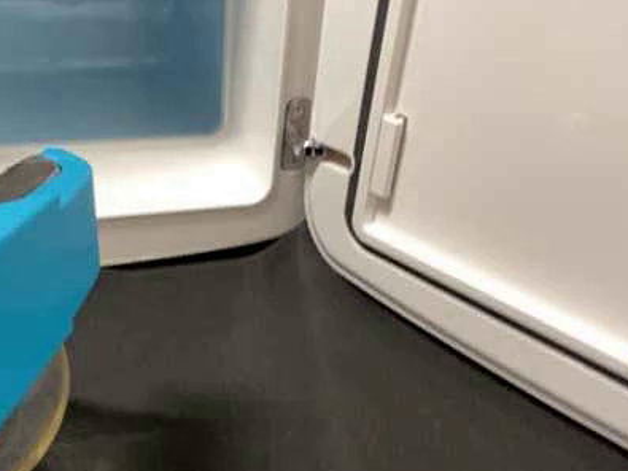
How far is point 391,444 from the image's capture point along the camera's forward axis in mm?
242

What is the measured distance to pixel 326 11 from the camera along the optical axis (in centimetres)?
29.0

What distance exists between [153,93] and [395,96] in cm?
21.8

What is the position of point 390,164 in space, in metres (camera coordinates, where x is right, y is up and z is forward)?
(0.030, 0.028, 0.285)

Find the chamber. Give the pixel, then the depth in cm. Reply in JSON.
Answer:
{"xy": [83, 13], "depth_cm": 46.4}

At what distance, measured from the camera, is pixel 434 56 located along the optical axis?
0.264 meters

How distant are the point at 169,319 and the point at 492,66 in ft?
0.517

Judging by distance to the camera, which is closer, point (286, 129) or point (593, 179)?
point (593, 179)

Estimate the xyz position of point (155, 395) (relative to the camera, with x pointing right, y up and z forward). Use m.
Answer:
(-0.059, -0.059, 0.249)

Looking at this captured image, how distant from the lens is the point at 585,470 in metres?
0.243

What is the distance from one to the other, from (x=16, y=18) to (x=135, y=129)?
0.138m

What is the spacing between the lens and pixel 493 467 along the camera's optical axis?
0.786 feet

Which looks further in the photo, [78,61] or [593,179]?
[78,61]

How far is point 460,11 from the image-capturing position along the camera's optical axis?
25.2 centimetres

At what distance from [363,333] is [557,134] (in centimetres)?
10.7

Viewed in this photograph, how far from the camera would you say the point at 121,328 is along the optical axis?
0.919 ft

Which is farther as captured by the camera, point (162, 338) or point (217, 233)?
point (217, 233)

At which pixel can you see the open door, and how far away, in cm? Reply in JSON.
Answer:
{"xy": [574, 93], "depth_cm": 23.4}

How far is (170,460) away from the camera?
8.82 inches
